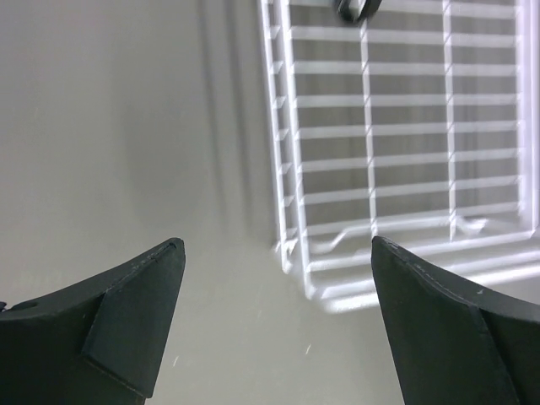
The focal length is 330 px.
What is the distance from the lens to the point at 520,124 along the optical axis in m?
0.375

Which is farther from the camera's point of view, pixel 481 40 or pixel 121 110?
pixel 481 40

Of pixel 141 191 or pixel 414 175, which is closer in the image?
pixel 141 191

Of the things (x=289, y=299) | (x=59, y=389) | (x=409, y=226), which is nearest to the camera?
(x=59, y=389)

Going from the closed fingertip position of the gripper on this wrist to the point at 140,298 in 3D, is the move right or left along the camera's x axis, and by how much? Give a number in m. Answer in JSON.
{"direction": "left", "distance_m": 0.043}

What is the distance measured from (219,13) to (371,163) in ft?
0.647

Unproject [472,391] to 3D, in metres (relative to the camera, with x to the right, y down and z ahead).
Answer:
(0.044, 0.042, 0.073)

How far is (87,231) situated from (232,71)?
184mm

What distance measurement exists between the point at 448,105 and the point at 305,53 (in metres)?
0.166

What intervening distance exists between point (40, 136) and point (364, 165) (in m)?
0.284

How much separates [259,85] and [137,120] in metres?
0.109

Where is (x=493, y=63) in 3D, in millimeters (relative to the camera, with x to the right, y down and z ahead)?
(241, -153, 358)

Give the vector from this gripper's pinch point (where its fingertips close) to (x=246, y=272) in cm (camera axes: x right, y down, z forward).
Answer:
(-2.7, 4.6, 16.0)

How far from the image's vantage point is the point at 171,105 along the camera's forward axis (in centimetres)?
27.9

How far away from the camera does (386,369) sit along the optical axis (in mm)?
360

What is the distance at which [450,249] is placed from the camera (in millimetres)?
367

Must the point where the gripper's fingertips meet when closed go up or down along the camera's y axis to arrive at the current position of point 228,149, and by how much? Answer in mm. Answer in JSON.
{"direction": "up", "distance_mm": 67}

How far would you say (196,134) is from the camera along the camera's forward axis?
286 mm

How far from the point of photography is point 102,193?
0.893 feet

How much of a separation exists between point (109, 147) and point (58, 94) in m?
0.054

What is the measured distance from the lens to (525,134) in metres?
0.378

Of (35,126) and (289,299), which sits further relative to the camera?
(289,299)

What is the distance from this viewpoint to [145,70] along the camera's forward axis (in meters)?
0.271

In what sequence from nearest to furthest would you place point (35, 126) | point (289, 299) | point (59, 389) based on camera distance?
point (59, 389)
point (35, 126)
point (289, 299)

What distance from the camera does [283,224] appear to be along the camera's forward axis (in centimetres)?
31.4

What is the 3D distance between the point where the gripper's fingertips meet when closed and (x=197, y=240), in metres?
0.162

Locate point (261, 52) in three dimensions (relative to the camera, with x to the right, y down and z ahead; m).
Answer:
(-0.011, -0.135, 0.294)
